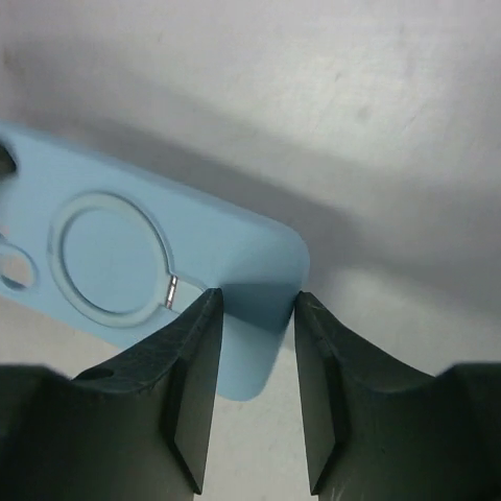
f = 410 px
The left-right offset of the light blue case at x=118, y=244 with respect to the end effector is 5.3 cm left.
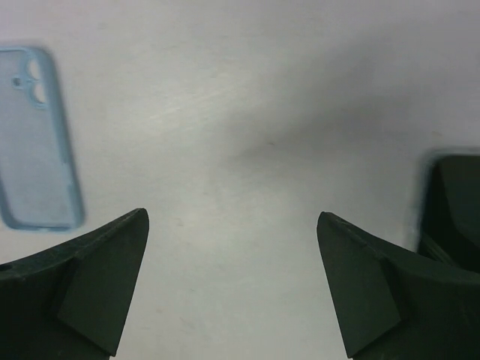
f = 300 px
The left-right offset of the light blue case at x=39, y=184 with respect to the end effector is 17.1 cm left.
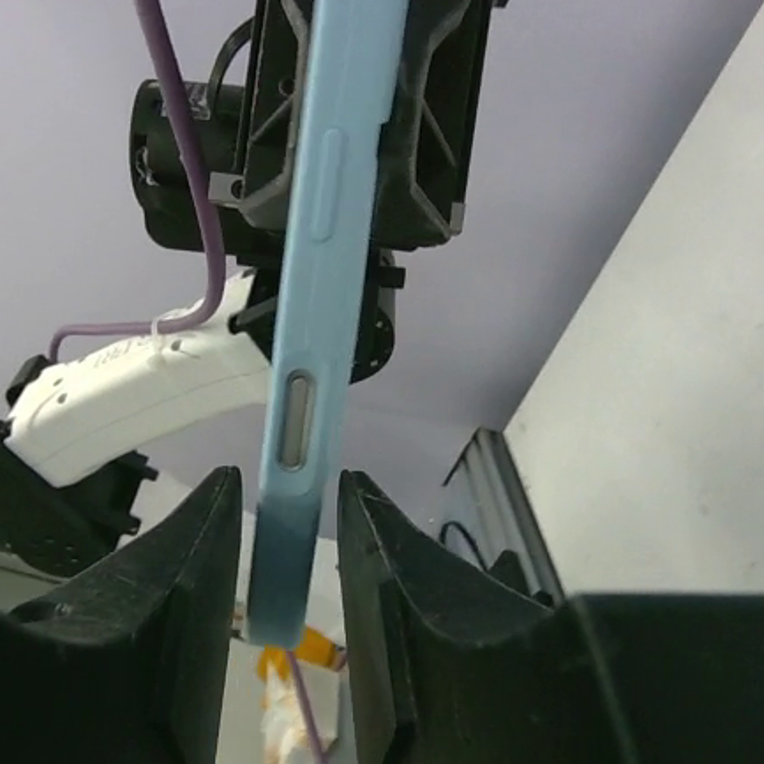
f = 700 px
The left-right offset of the light blue case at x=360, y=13 with respect to the end effector is 1.2 cm right.
